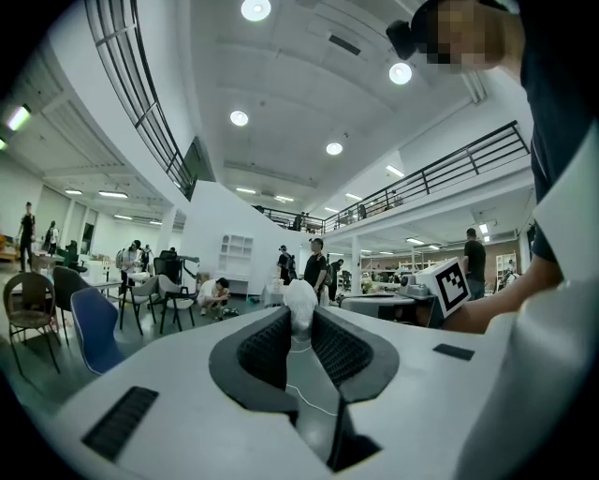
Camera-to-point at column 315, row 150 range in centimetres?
639 cm

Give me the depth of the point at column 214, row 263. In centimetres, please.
449 cm

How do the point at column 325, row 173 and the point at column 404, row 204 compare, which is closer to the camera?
the point at column 404, row 204

